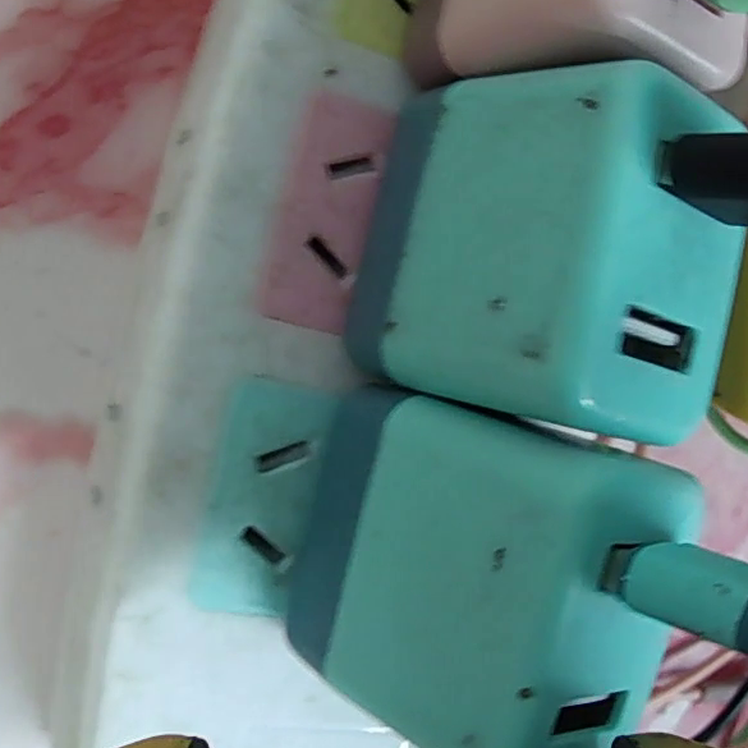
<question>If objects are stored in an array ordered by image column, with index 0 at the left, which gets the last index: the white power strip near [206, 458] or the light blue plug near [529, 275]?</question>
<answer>the light blue plug</answer>
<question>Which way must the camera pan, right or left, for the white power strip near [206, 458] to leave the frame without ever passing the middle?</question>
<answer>right</answer>
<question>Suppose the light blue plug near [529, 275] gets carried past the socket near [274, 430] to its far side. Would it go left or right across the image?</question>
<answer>left</answer>
